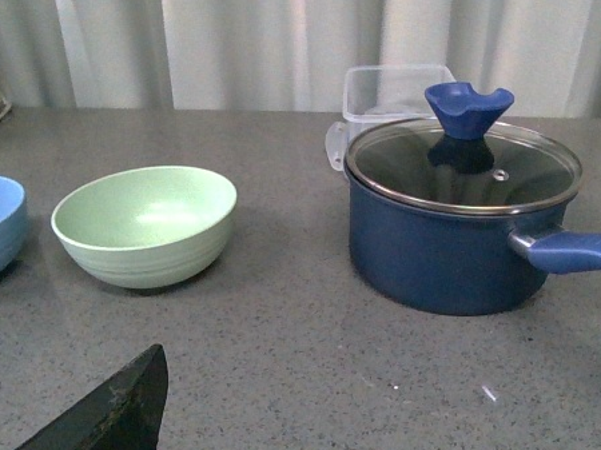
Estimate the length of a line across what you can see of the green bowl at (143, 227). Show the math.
Physical size ≈ 12.5 cm
Opposite edges: (52, 227), (233, 227)
Size in the image = 233 − 52 = 181 px
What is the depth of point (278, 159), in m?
0.619
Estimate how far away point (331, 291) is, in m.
0.397
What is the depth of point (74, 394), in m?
0.311
